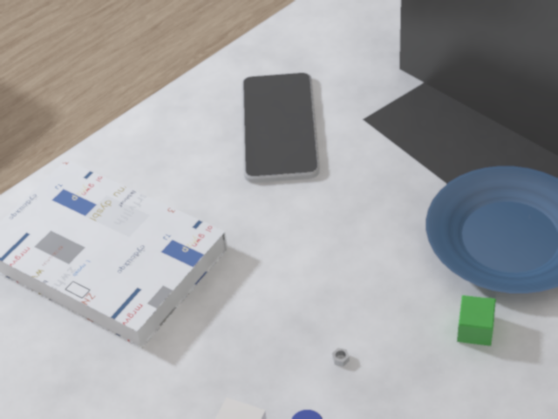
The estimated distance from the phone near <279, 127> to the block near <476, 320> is 30.6 cm.
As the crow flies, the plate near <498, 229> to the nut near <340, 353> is 19.4 cm.
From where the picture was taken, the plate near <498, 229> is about 97.8 cm away.
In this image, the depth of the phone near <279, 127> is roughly 108.3 cm.
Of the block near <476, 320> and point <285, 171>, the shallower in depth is the block near <476, 320>.
